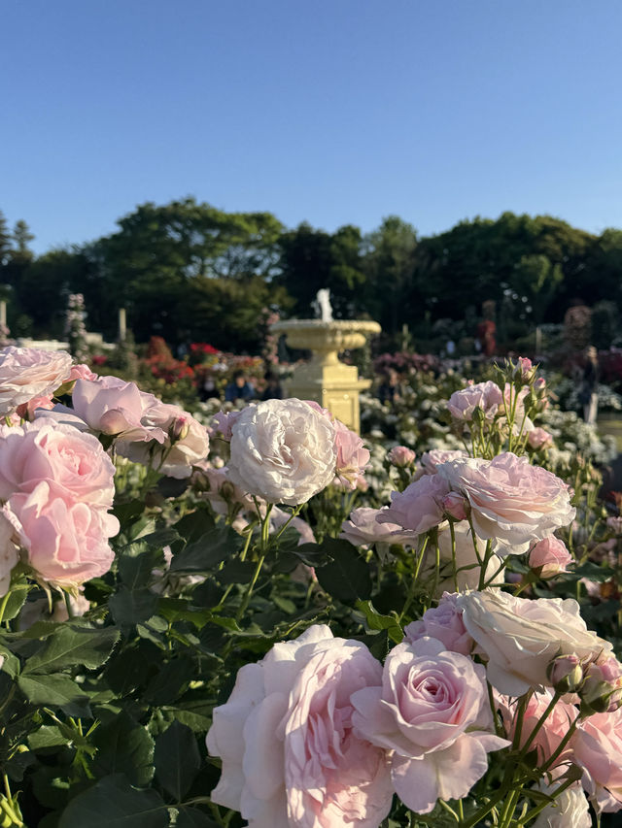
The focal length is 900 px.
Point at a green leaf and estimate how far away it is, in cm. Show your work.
Location: (74, 648)
Opposite edges: (26, 663), (120, 636)
Span in pixels = √((120 − 26)² + (663 − 636)²) = 98 px
Actual span ≈ 6.7 cm
Distance from the camera = focal length × actual span / span in pixels = 900 × 6.7 / 98 = 61.5 cm
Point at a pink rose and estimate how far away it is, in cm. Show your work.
Location: (429, 721)
Opposite edges: (413, 644), (446, 799)
Span in pixels = √((446 − 413)² + (799 − 644)²) = 158 px
Actual span ≈ 8.5 cm
Distance from the camera = focal length × actual span / span in pixels = 900 × 8.5 / 158 = 48.4 cm
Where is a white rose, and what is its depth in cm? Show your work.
Location: (526, 636)
Opposite edges: (464, 622), (611, 651)
Span in pixels = √((611 − 464)² + (651 − 622)²) = 150 px
Actual span ≈ 8.5 cm
Distance from the camera = focal length × actual span / span in pixels = 900 × 8.5 / 150 = 51.0 cm
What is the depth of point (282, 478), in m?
0.725
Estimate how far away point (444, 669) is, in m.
0.491
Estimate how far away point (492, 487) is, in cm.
64.5
